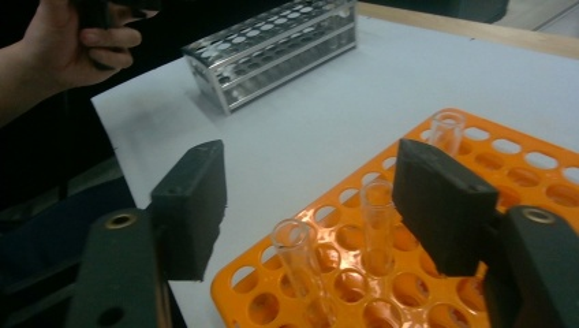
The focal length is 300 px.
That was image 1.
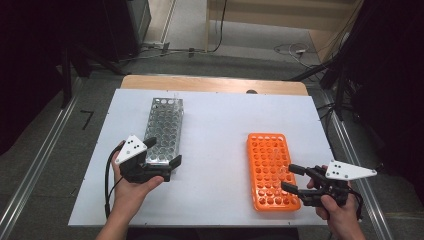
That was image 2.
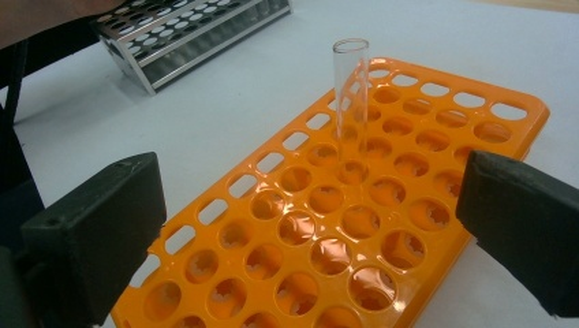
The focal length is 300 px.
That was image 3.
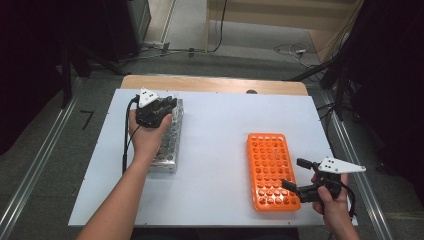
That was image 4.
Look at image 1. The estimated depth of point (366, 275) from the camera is 16.9cm.
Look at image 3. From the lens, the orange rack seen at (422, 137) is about 17.5cm away.
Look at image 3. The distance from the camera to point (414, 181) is 15.3cm.
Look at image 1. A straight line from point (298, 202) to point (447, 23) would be 46.7cm long.
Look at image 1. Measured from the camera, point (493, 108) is 31.6cm away.
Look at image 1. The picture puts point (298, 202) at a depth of 27.7cm.
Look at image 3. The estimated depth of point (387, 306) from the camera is 11.7cm.
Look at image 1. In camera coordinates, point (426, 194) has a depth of 8.5cm.
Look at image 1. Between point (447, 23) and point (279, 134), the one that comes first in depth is point (279, 134).
